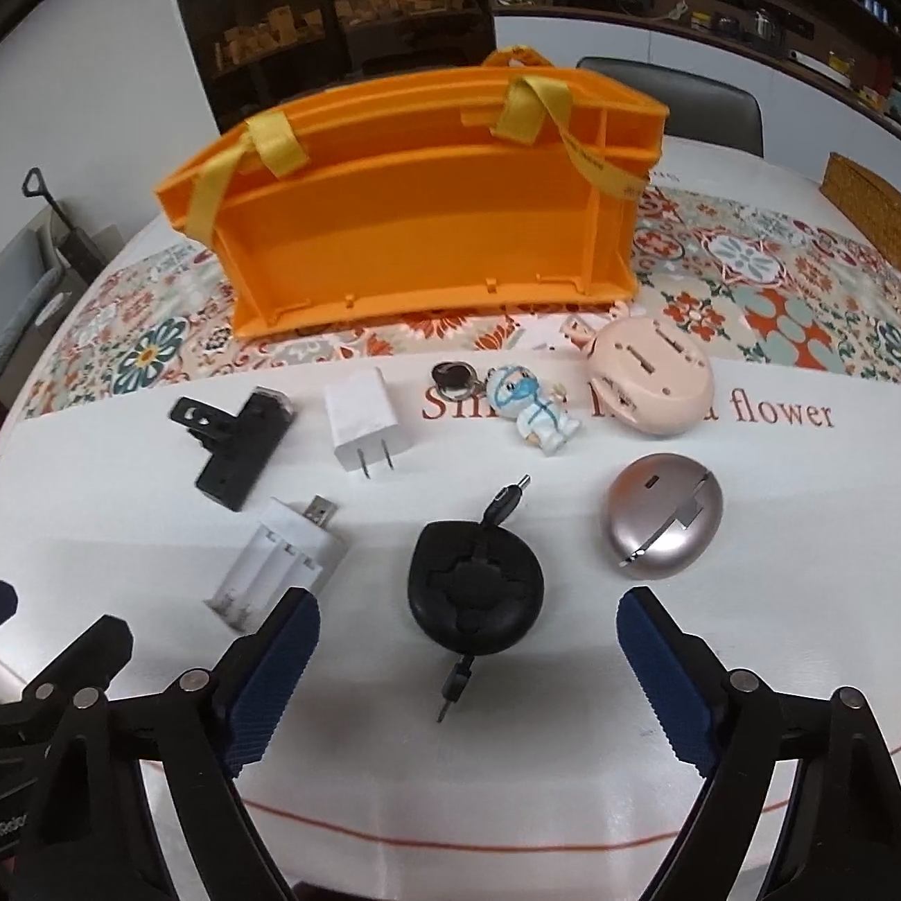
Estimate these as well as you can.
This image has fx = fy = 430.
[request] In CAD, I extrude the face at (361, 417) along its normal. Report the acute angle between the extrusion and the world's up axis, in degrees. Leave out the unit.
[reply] 4
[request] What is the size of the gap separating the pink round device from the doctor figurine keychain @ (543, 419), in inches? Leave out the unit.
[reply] 0.5
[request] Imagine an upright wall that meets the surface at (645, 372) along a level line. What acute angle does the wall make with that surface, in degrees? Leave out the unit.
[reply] 84
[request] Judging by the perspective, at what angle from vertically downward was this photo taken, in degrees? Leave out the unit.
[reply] 33
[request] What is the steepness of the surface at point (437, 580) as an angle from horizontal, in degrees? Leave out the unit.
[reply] 5
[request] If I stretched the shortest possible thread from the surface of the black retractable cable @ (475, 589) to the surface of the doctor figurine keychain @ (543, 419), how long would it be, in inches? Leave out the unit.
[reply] 1.1
